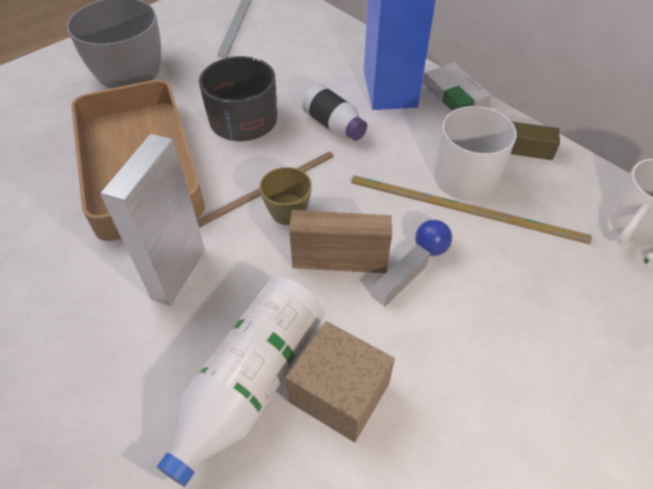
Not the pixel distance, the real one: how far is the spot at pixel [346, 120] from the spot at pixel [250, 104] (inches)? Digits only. 5.1
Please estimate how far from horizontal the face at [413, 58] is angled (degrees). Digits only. 90
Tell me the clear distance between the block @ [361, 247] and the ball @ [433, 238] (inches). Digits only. 1.3
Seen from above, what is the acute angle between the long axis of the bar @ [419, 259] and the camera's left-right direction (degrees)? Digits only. 46
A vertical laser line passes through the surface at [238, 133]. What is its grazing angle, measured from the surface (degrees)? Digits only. 3
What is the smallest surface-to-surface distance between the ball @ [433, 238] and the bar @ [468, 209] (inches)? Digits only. 2.0
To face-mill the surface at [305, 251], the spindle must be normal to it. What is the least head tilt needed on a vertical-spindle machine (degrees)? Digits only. 90
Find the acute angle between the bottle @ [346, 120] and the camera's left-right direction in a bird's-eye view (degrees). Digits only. 48
